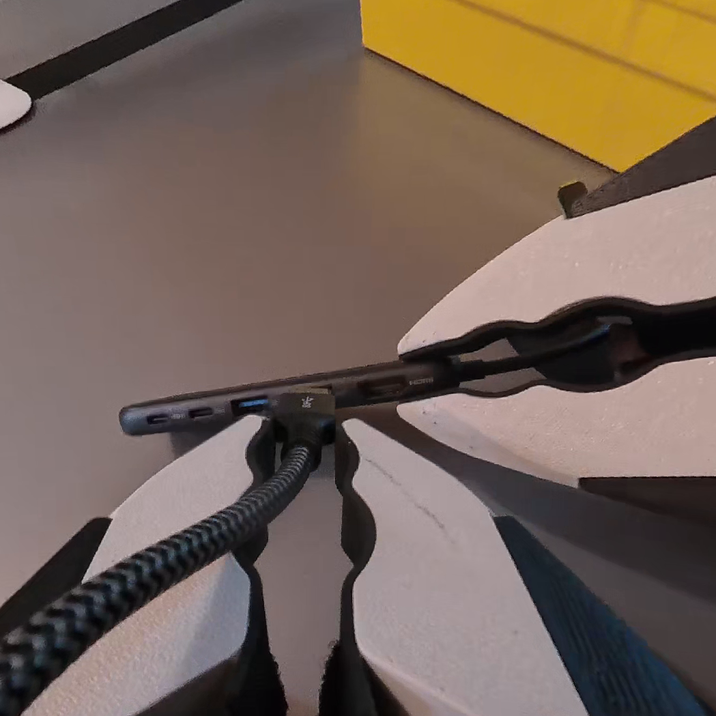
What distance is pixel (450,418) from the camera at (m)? Around 0.154 meters
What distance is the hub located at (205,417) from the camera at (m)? Around 0.181 meters
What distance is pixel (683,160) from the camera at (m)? Around 0.140 meters
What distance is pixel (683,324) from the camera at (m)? Around 0.148 meters
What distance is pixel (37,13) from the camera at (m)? Around 0.518 meters
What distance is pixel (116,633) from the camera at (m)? Around 0.065 meters
